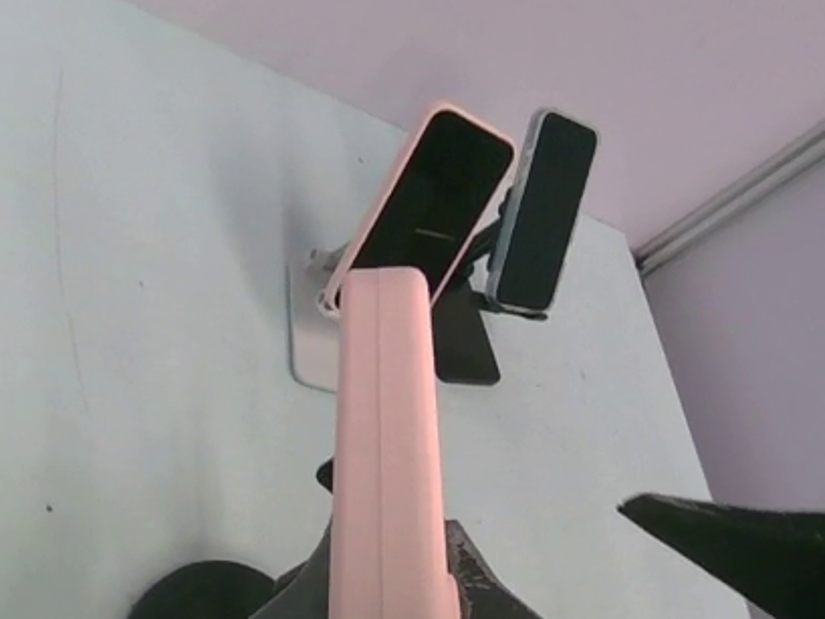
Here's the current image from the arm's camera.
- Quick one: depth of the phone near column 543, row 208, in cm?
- around 60.0cm
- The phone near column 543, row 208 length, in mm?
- around 149mm
